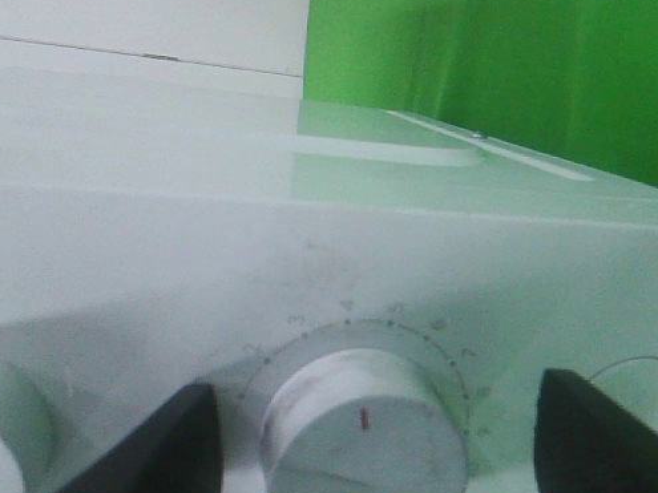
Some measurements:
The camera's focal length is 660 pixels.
Query: Distance the end effector must still advance to draw even with the round button?
Result: ~2.3 centimetres.
Query: Does the round button appear on the left or right relative to the tool tip?
Result: Right.
